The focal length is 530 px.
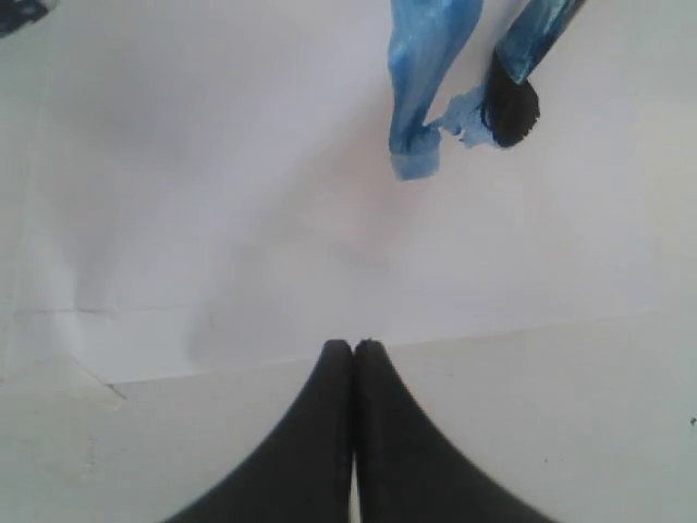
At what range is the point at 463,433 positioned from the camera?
16.2cm

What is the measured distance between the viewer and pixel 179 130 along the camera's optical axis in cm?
14.4

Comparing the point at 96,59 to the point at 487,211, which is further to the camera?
the point at 487,211

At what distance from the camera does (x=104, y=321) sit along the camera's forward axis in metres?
0.13

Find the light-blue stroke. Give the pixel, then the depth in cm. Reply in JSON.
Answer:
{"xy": [425, 87], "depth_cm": 17.6}

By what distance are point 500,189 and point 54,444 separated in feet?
0.48

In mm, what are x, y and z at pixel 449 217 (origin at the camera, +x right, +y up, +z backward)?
(33, 6, -171)

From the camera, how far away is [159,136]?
14.2 cm

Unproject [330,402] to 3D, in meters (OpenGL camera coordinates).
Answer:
(-0.003, -0.027, -0.088)

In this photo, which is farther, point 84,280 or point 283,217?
point 283,217

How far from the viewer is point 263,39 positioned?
0.16 m

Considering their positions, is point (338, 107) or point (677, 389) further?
point (677, 389)

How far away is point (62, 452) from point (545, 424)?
0.455 ft

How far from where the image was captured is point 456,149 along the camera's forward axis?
6.95 inches

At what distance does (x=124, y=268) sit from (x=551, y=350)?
5.30 inches

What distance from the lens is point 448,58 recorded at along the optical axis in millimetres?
181

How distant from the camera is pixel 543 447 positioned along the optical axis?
0.17 m
